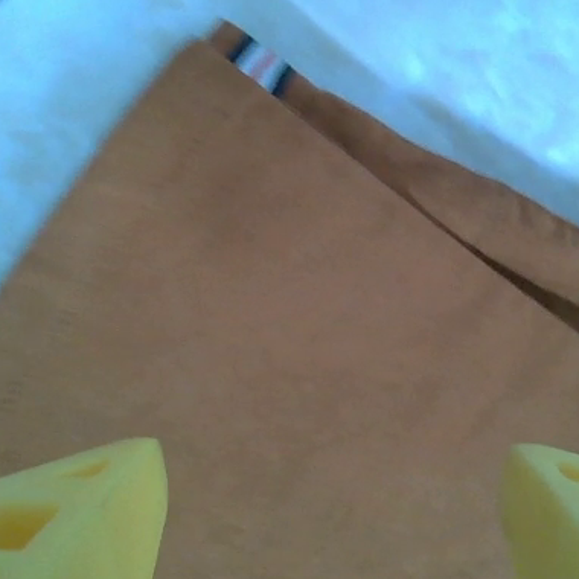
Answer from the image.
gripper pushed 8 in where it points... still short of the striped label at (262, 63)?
Nope
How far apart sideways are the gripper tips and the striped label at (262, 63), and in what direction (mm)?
25 mm left
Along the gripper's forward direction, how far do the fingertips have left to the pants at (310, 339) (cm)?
Roughly 10.0 cm
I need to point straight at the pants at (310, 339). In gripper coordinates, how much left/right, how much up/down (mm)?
8 mm left / 44 mm down
